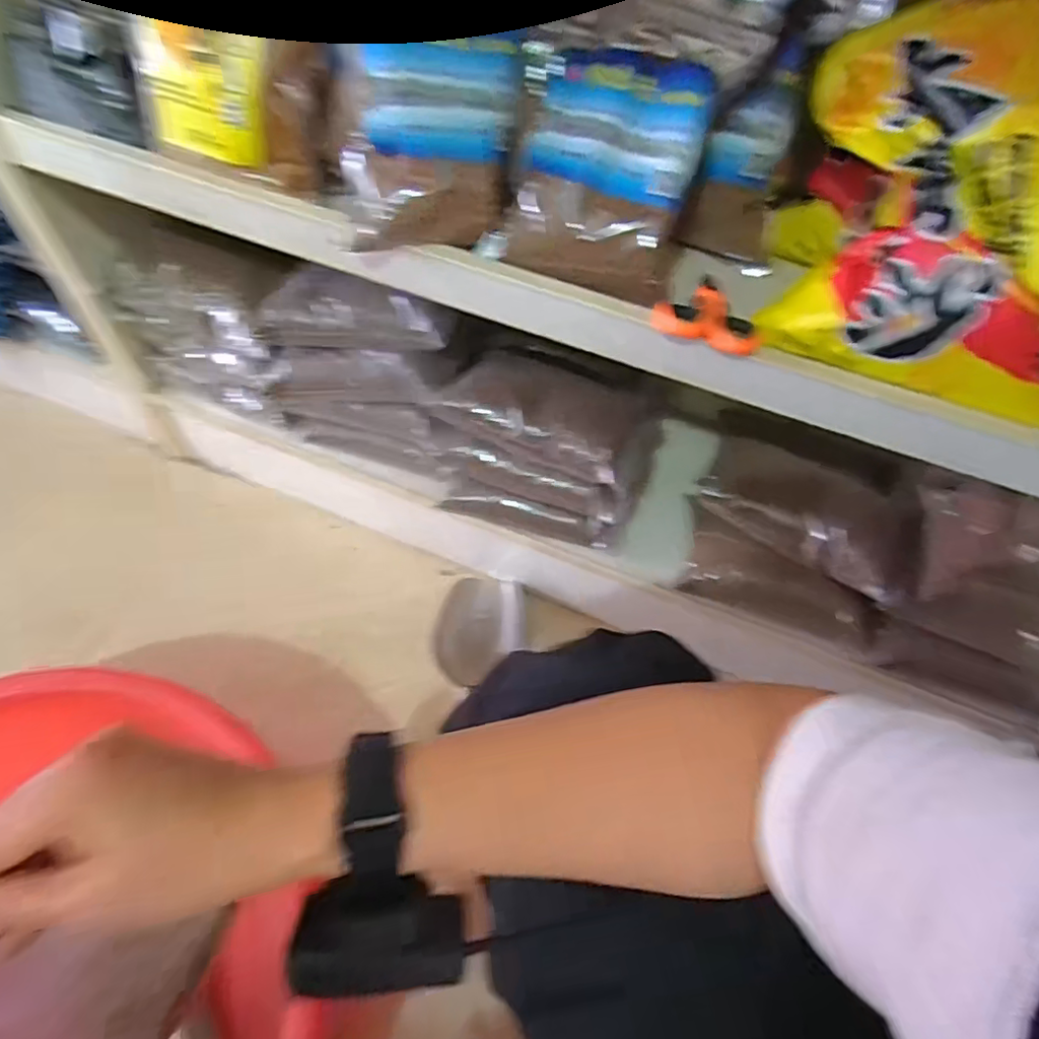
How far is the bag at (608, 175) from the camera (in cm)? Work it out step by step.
Edge pixels: (642, 52), (573, 284)
Real span ≈ 19.3 cm
Span in the image = √((642 - 573)² + (284 - 52)²) = 242 px
Focal length ≈ 600 px
Distance = focal length · real span / span in the image = 600 · 19.3 / 242 = 47.9 cm
